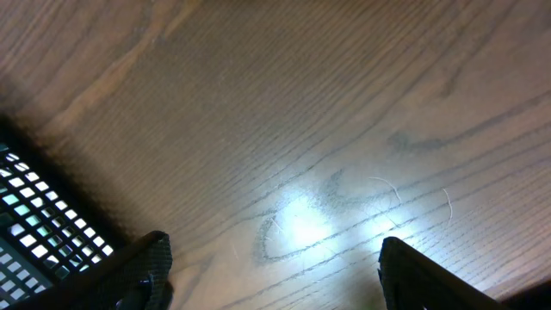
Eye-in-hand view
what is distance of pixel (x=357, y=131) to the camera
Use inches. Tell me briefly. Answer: The estimated depth of pixel (x=357, y=131) from the camera is 9 in.
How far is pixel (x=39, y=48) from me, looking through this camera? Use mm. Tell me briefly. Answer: The estimated depth of pixel (x=39, y=48) from the camera is 245 mm.
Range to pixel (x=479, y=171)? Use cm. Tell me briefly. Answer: In camera coordinates, pixel (x=479, y=171) has a depth of 23 cm.
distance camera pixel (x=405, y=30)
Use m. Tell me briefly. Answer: From the lens, pixel (x=405, y=30) is about 0.21 m away.
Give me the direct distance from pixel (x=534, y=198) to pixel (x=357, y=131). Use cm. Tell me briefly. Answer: The estimated distance from pixel (x=357, y=131) to pixel (x=534, y=198) is 16 cm.
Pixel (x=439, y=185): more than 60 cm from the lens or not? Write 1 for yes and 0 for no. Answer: 0
